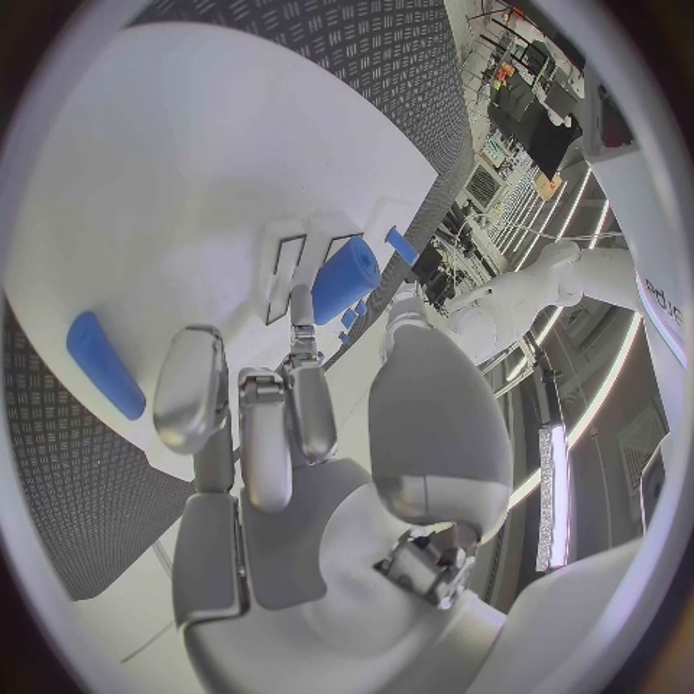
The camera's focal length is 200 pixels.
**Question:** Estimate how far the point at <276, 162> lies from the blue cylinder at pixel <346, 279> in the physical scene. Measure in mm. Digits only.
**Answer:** 70

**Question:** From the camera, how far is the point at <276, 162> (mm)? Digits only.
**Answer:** 68

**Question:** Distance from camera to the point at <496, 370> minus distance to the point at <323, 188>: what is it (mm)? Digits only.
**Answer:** 1726

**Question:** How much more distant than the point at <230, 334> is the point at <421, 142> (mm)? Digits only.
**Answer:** 28

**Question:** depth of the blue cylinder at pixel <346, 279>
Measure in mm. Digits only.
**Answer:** 123

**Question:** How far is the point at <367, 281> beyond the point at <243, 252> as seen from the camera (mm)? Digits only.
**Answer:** 37

